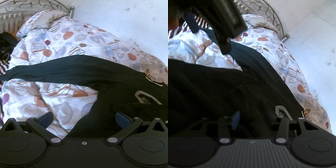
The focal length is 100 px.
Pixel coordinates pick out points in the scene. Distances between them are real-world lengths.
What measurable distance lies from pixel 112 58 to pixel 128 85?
20.2 cm

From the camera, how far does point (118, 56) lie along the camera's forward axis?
51.3 cm

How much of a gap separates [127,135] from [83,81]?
27.7cm

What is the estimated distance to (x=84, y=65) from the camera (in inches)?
14.66

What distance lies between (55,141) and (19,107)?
9.26 inches

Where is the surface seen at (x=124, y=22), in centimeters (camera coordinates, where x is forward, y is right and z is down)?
(111.7, 58.1, -89.8)

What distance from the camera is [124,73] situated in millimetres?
410

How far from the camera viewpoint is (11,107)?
0.704 feet

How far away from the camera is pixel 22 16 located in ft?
2.482

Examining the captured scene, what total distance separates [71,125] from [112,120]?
4.03 inches

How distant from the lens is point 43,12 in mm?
602

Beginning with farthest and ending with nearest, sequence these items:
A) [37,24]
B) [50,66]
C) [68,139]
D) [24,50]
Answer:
[37,24] > [24,50] > [50,66] > [68,139]

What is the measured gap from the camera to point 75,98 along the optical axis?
0.272 meters

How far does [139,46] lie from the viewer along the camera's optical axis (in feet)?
3.803

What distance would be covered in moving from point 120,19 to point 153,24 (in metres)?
0.498

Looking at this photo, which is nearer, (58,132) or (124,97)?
(58,132)

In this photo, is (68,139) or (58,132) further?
(58,132)

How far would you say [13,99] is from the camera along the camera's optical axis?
0.775 ft

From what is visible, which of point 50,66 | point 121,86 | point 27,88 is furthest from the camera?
point 50,66

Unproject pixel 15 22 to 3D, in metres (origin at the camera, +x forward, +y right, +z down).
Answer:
(0.719, -0.772, -0.711)

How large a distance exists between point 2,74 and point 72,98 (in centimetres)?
40.1

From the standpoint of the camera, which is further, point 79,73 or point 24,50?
point 24,50

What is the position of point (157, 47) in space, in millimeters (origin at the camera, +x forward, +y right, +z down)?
(1004, 1032, -541)
